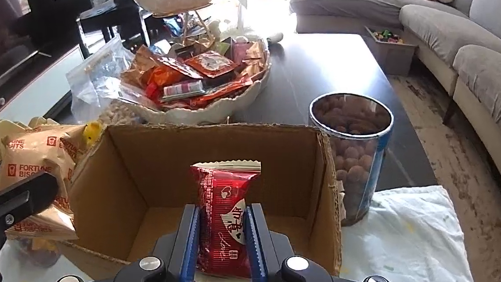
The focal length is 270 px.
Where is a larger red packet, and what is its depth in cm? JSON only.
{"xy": [224, 182], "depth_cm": 12.2}
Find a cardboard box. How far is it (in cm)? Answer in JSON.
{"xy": [133, 184], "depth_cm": 34.1}
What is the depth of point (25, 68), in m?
1.342
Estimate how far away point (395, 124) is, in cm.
45.0
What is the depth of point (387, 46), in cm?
126.2
